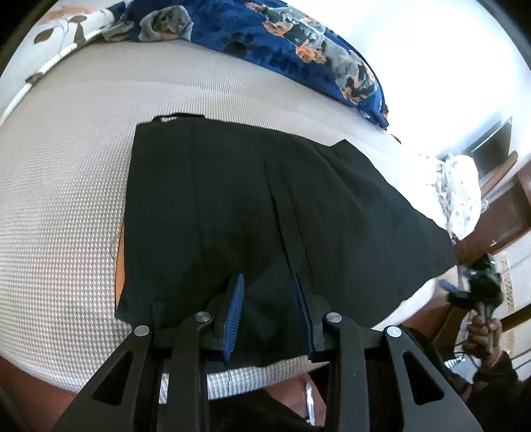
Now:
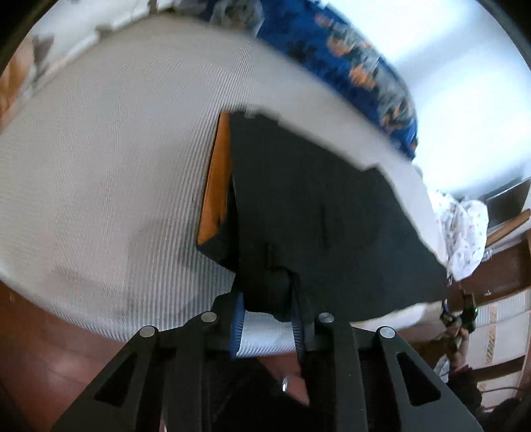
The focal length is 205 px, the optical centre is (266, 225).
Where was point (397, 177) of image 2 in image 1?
[371, 150]
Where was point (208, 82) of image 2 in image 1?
[138, 100]
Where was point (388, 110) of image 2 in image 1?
[347, 81]
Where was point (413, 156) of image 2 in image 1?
[387, 125]
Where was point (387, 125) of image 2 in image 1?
[351, 97]
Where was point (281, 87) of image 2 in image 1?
[221, 84]
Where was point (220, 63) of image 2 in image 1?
[150, 77]
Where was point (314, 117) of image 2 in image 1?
[263, 106]
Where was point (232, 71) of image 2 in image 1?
[164, 81]
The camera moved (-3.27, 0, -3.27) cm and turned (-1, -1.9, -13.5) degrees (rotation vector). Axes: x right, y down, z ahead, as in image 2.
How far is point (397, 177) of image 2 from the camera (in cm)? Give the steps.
In image 1: (371, 150)
Lens distortion: too large to triangulate
Depth by eye ≈ 44.7 cm
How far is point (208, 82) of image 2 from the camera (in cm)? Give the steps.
In image 1: (138, 100)
Lens distortion: too large to triangulate
Depth by eye ≈ 20.0 cm
